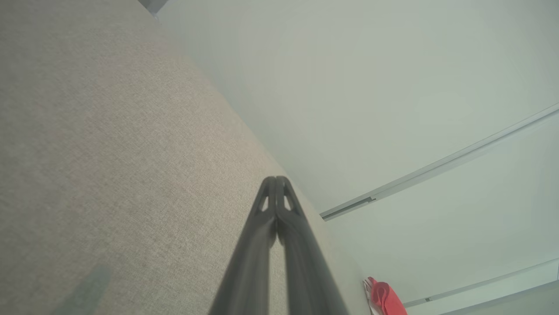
Between the spot at (125, 179) and the spot at (469, 153), the one that comes first in depth is the spot at (125, 179).
The camera is separated from the spot at (125, 200) by 7 inches.
From where the picture was taken, the spot at (53, 106) is about 6 inches away.
The range from the camera to the spot at (257, 54) is 27 inches.
The distance between the camera and the spot at (239, 18) comes out to 25 inches.
The spot at (345, 216) is at a depth of 40 inches.
